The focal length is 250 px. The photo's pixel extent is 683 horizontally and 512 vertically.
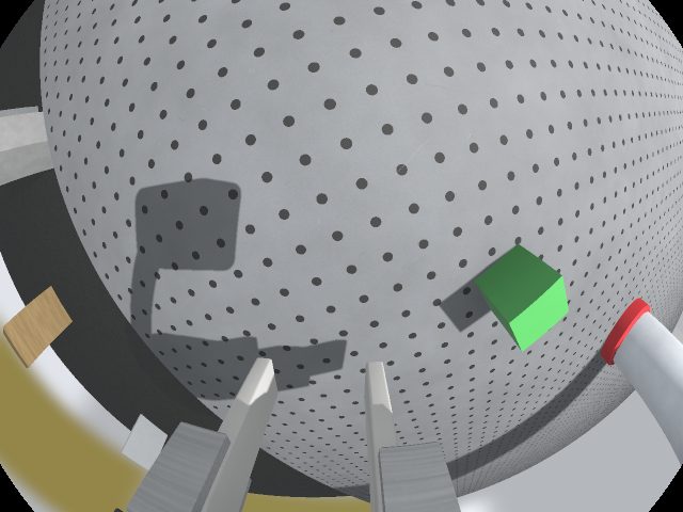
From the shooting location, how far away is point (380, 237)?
0.355 feet

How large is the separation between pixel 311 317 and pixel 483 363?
12.8cm

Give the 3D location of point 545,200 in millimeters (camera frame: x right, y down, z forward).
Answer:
(109, -30, 99)

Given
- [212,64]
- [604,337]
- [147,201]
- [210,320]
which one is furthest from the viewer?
[604,337]

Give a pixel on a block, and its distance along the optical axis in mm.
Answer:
(524, 294), 87 mm

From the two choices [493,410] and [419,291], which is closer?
[419,291]

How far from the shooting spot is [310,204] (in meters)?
0.102

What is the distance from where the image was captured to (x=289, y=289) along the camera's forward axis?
11.9 cm

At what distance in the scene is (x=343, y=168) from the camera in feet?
0.314

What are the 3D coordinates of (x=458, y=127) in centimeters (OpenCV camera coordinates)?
(4.9, -5.4, 8.7)

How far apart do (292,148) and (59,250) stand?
7.222 ft

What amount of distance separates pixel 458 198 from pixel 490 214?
0.020 metres

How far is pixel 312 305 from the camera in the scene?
4.84 inches

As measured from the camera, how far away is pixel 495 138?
88 mm

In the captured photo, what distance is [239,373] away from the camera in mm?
148

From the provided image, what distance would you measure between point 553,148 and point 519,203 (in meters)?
0.038

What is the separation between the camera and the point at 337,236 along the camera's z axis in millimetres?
108

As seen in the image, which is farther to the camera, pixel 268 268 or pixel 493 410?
pixel 493 410
